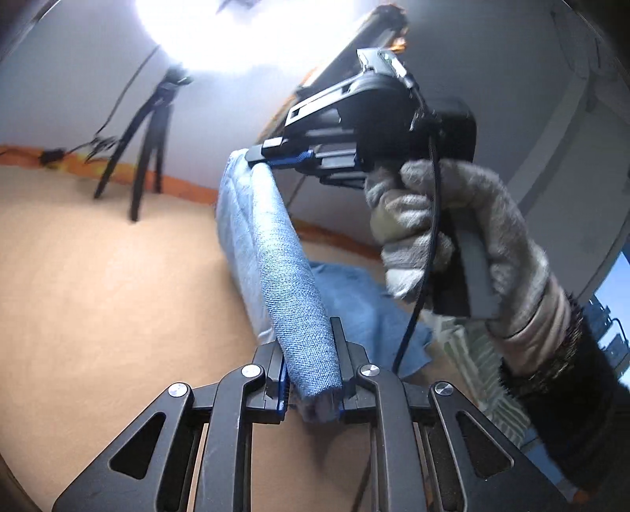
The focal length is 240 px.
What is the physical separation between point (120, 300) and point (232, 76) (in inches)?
14.98

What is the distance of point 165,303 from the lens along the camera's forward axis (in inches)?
9.72

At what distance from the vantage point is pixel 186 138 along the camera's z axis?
0.35 metres

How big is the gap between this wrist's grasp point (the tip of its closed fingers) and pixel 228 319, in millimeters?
193

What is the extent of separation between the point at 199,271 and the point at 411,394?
1.024 feet

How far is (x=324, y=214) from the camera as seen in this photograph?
2.049 feet

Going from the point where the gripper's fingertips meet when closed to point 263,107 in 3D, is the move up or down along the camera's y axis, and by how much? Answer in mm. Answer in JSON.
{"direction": "up", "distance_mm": 316}

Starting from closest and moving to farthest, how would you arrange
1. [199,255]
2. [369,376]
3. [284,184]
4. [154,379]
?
[369,376], [154,379], [199,255], [284,184]

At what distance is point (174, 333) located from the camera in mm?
228

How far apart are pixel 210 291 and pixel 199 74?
35.8 centimetres

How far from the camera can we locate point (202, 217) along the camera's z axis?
16.29 inches

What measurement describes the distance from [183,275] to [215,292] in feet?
0.17

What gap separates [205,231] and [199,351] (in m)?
0.22

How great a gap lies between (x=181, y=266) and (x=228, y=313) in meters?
0.09

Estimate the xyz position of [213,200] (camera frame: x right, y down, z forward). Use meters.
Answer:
(-0.200, -0.127, 0.460)

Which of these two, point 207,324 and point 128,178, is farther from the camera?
point 128,178

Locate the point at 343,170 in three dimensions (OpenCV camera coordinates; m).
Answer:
(0.027, -0.076, 0.190)

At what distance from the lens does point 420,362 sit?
34.7 centimetres

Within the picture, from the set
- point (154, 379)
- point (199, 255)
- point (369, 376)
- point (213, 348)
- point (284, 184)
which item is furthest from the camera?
point (284, 184)

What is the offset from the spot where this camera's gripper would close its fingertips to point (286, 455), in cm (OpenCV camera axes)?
(-2.5, 16.5, 6.3)

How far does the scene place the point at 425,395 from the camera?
0.07 metres

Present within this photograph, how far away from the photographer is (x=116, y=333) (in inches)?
7.22

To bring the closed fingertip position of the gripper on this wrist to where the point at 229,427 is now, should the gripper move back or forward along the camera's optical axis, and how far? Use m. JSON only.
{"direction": "back", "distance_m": 0.078}

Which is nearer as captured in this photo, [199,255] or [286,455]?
[286,455]

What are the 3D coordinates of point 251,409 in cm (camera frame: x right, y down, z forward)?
(-1.9, 4.8, 6.7)

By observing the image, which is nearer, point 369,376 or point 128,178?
point 369,376

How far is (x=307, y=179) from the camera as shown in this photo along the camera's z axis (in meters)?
0.53
